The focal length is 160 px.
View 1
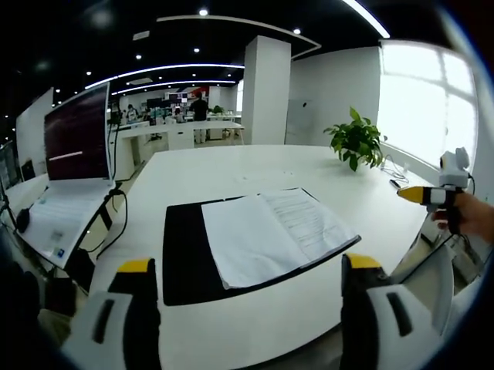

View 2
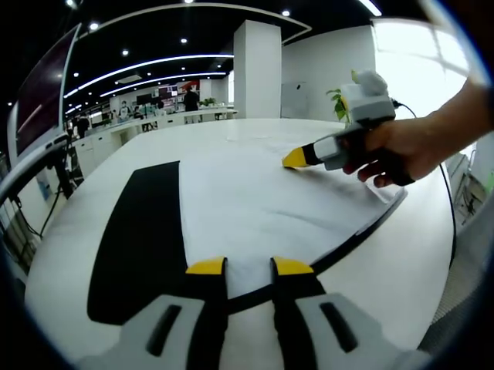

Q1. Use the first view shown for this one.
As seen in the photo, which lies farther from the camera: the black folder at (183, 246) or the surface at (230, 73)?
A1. surface at (230, 73)

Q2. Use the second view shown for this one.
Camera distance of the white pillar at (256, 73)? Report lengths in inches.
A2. 92.2

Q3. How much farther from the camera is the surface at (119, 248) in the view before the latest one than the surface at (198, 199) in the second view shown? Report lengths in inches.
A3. 3.3

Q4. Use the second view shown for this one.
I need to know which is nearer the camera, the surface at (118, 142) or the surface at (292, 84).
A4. surface at (118, 142)

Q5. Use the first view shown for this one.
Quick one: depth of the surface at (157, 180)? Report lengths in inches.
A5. 24.5

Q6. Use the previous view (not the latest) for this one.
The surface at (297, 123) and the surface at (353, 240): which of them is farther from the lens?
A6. surface at (297, 123)

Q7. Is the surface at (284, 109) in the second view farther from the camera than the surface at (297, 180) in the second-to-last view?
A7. yes

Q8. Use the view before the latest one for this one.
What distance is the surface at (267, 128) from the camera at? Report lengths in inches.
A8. 115.7

